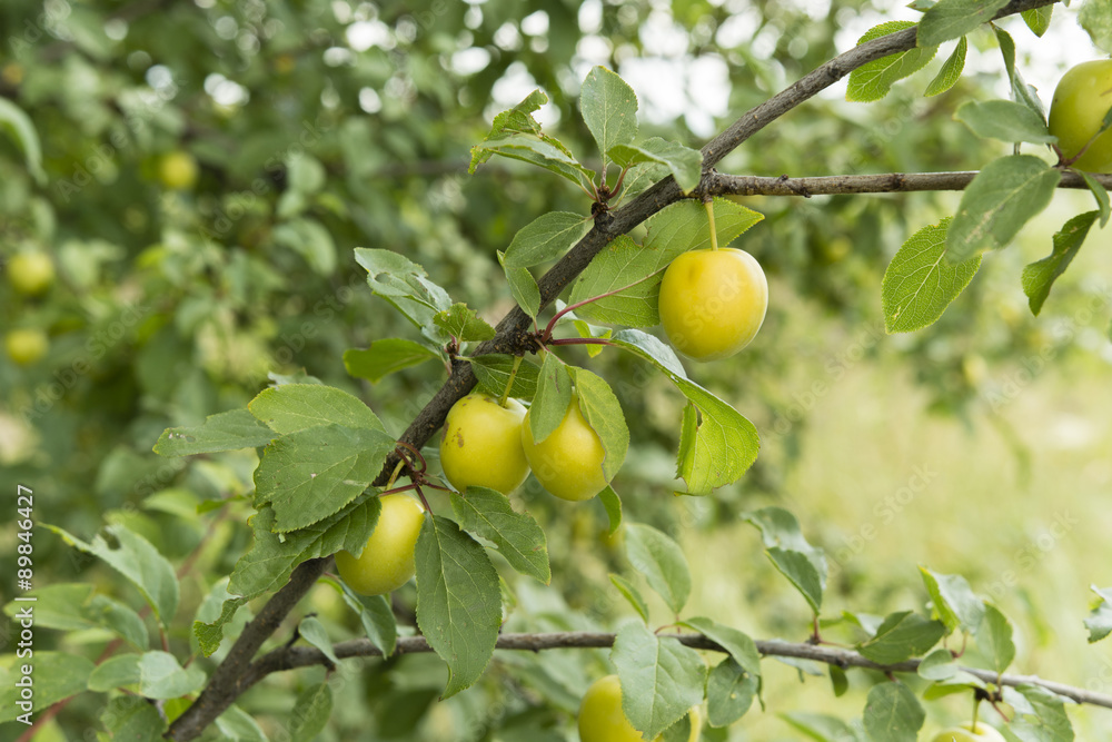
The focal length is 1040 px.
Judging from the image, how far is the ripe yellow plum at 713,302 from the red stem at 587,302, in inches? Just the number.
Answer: 1.5
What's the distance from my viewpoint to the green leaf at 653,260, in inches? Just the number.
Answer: 11.9
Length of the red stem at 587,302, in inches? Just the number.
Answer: 1.6
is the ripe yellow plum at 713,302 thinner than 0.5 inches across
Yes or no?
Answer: No
